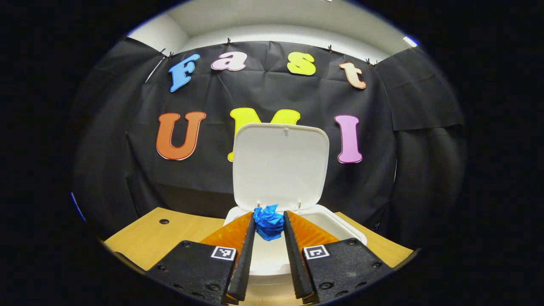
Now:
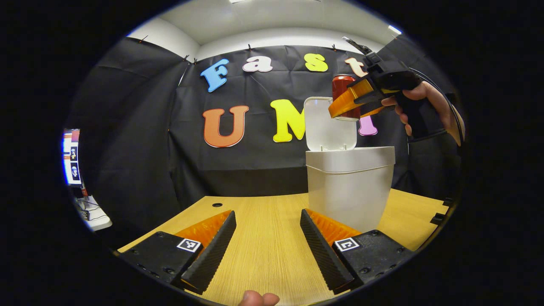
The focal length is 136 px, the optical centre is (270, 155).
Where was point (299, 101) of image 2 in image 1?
[267, 111]
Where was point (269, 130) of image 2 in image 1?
[224, 146]
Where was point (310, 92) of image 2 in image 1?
[284, 100]
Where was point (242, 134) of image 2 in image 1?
[194, 146]
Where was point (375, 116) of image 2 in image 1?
[362, 139]
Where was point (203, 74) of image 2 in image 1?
[171, 70]
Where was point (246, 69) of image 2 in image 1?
[214, 66]
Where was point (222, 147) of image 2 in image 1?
[173, 159]
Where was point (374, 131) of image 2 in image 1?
[358, 157]
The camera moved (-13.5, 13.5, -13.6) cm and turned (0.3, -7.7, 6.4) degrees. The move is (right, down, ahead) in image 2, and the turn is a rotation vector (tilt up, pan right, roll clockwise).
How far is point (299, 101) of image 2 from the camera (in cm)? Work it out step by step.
Match in image 1: (267, 111)
Lens distortion: too large to triangulate
Depth ≈ 76.4 cm
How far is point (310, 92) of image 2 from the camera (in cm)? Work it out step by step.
Match in image 1: (284, 100)
Lens distortion: too large to triangulate
Depth ≈ 76.7 cm
